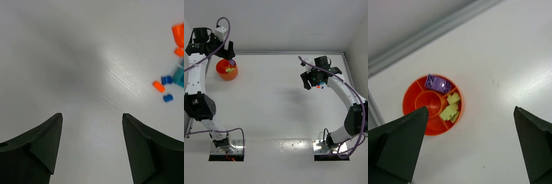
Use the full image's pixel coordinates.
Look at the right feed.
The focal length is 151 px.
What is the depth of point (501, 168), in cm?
42.7
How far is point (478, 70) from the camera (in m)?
0.464
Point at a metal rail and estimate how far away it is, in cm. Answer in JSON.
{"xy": [422, 36], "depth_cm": 48.8}
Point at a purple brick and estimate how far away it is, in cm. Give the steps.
Position in the image: (438, 82)
Opposite edges: (426, 80), (450, 88)
Size in pixels = sqrt((450 - 426)^2 + (88 - 80)^2) = 25 px
Real size ≈ 6.2 cm
Distance from the camera = focal length * real size / size in pixels = 151 * 6.2 / 25 = 37.4 cm
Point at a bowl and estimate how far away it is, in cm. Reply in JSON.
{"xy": [411, 94], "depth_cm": 38.4}
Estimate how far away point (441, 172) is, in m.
0.433
